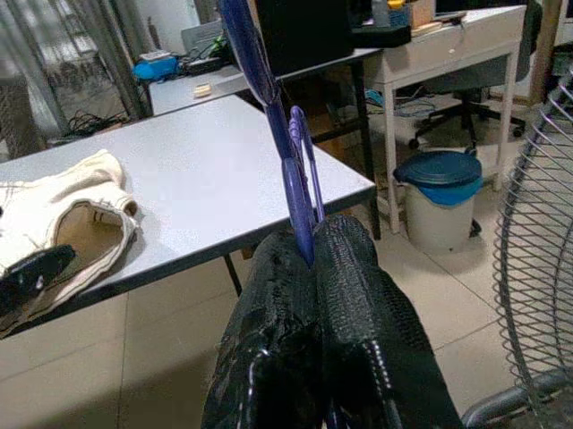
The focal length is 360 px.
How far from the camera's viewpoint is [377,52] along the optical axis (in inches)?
41.91

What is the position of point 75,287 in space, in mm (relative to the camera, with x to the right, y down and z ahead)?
(-181, 64, 310)

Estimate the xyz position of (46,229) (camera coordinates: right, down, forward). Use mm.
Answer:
(-203, 14, 306)

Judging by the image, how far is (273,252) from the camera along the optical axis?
3.06 inches

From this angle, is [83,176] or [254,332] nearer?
[254,332]

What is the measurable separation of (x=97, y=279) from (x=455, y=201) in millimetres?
1066

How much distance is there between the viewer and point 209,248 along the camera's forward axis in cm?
34.6

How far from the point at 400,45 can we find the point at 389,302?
111.8cm

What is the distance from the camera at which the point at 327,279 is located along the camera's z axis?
69mm

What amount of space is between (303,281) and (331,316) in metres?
0.011

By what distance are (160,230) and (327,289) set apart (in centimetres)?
35.7

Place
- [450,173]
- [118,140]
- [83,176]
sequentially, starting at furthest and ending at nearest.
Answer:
[450,173], [118,140], [83,176]

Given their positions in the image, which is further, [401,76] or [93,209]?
[401,76]

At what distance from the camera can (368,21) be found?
1.153 metres

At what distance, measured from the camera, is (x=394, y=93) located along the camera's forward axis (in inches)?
45.22

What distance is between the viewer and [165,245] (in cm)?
36.4

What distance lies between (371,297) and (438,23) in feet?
4.283

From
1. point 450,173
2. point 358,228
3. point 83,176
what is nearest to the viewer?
point 358,228

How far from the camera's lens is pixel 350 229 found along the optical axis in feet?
0.275

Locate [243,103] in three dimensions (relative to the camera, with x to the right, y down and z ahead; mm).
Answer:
(-98, -251, 832)

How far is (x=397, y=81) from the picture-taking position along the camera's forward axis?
1.123m

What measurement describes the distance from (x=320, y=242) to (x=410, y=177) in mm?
1148

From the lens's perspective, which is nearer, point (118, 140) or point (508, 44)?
point (118, 140)
